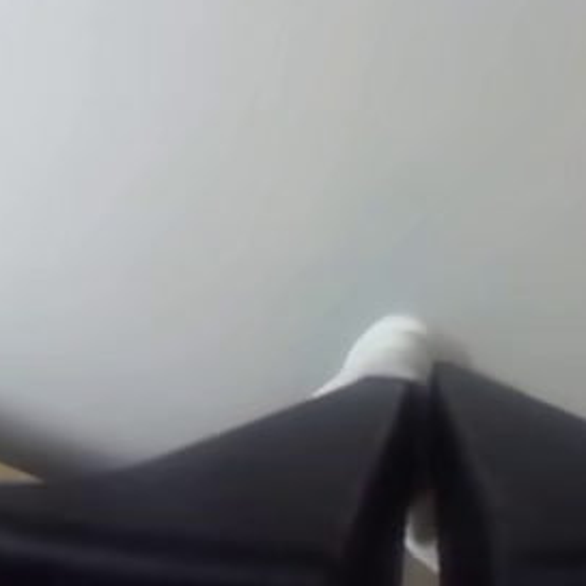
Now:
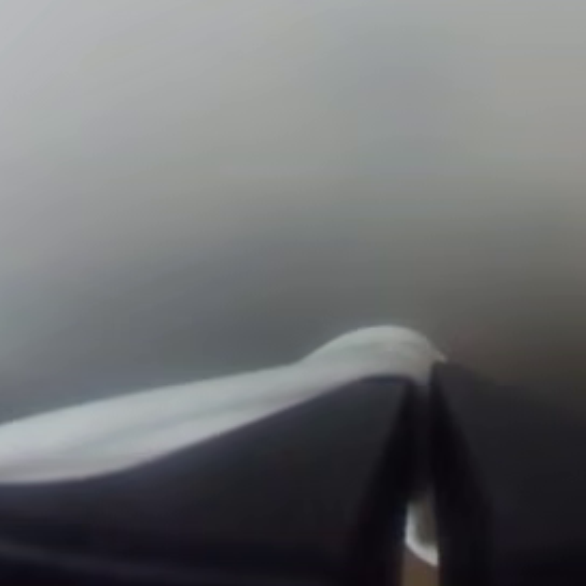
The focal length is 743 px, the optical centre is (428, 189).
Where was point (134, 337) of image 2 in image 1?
[165, 431]
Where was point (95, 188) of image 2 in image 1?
[178, 346]
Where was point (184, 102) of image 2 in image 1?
[249, 322]
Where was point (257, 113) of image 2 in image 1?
[288, 341]
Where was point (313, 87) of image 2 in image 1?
[323, 338]
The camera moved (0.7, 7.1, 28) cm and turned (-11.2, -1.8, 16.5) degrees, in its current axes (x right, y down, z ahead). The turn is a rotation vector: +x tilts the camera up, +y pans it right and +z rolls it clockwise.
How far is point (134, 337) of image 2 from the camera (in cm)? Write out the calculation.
Match in image 1: (165, 431)
Lens distortion: too large to triangulate
Depth ≈ 43.4 cm
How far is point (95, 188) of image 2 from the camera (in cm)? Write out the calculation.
Match in image 1: (178, 346)
Lens distortion: too large to triangulate
Depth ≈ 37.0 cm
